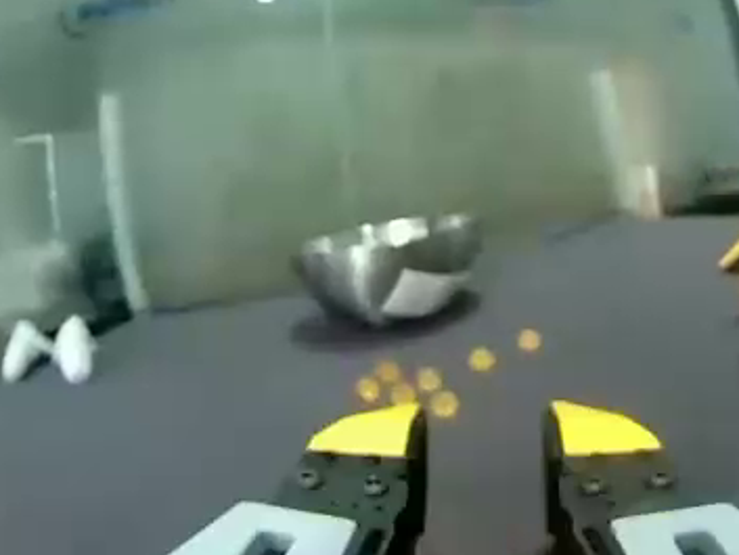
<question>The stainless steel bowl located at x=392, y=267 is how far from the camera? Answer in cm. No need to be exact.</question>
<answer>37 cm.</answer>
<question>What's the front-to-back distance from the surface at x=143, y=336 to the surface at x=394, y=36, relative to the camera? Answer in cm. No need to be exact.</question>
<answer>17 cm.</answer>
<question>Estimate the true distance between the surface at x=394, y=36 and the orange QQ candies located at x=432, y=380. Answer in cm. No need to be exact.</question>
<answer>67 cm.</answer>
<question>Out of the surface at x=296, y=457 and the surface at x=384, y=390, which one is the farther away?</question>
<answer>The surface at x=384, y=390.</answer>
